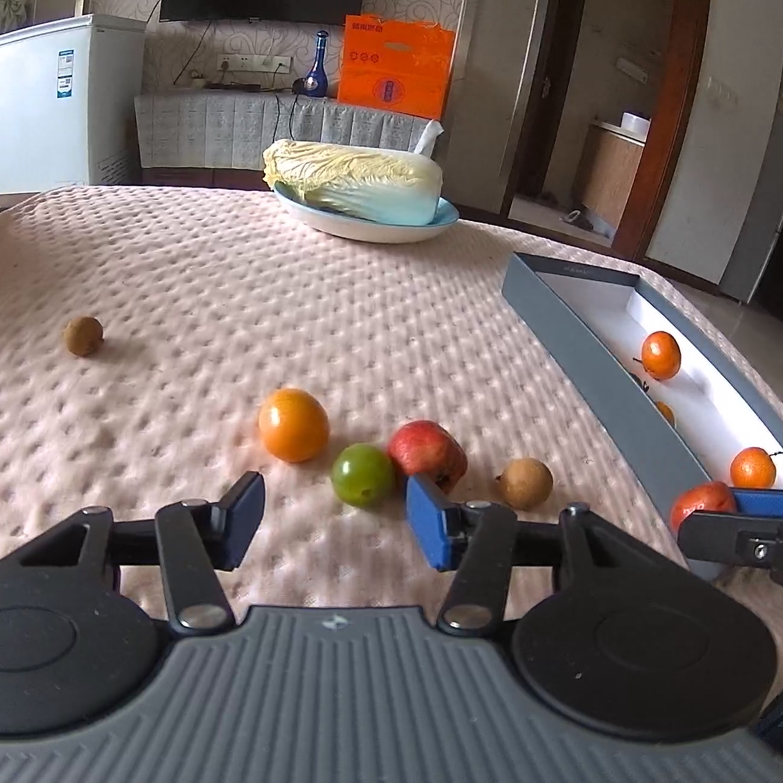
Q1. Suppose the orange at (293, 420) and the small brown fruit at (85, 332) swapped spots. In the image, which side of the orange at (293, 420) would the small brown fruit at (85, 332) then be on: left or right?
A1. Right

Q2. From this camera angle, which side of the small brown fruit at (85, 332) should you avoid searching to find the green fruit at (362, 471): right or left?
A2. Left

Q3. If paint floods the photo upward from the bottom, does the green fruit at (362, 471) stay clear of it longer than the small brown fruit at (85, 332)?
A3. No

